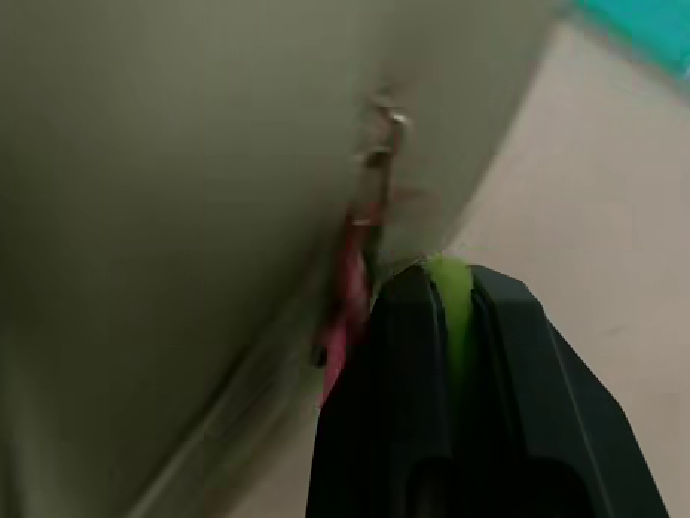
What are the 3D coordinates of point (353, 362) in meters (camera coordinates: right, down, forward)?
(0.001, 0.012, 0.069)

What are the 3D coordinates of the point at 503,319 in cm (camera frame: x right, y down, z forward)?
(2.0, 0.8, 7.3)

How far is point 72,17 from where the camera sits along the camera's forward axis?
7.7 cm

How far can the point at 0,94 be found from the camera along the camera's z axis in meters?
0.076

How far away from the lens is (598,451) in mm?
61

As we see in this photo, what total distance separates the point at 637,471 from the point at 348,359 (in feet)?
0.110

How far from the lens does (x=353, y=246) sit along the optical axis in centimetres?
7.8

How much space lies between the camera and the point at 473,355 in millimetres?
76

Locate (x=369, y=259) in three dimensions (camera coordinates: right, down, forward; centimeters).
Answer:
(0.3, 0.0, 7.9)

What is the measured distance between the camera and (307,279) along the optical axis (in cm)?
7.9

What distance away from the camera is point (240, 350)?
78mm

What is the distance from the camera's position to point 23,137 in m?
0.076

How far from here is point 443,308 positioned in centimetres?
7.5
